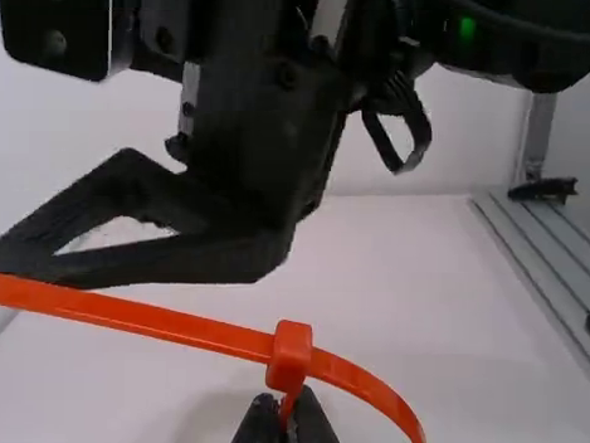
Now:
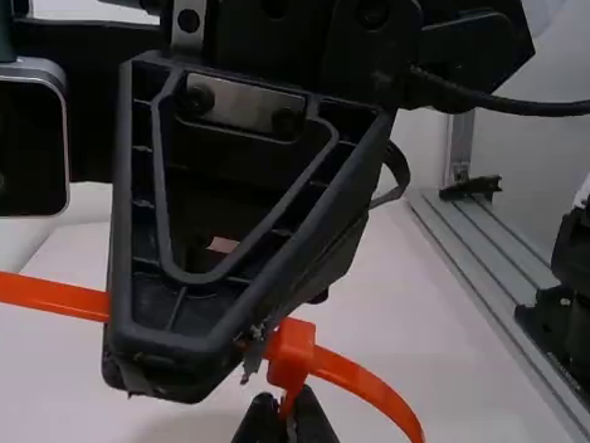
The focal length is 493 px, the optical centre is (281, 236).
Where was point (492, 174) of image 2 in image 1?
[568, 176]
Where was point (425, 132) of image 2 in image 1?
[498, 127]
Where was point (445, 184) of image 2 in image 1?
[515, 183]
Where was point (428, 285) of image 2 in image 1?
[491, 286]
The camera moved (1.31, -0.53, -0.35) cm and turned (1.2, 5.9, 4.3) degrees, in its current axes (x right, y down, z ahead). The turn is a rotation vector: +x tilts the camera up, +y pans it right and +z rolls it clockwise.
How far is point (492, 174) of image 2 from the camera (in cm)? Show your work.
Match in image 1: (568, 176)
Lens distortion: small
Corrected for the turn = (568, 176) rotated by (-1.2, -5.9, -4.3) degrees = (499, 171)
Disparity in x = 499 − 492 = 7 px, too small to triangulate
Depth by eye ≈ 90.3 cm
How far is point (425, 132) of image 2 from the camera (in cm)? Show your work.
Match in image 1: (498, 127)
Lens distortion: small
Corrected for the turn = (498, 127) rotated by (-1.2, -5.9, -4.3) degrees = (431, 128)
Disparity in x = 431 − 425 = 6 px, too small to triangulate
Depth by eye ≈ 91.6 cm
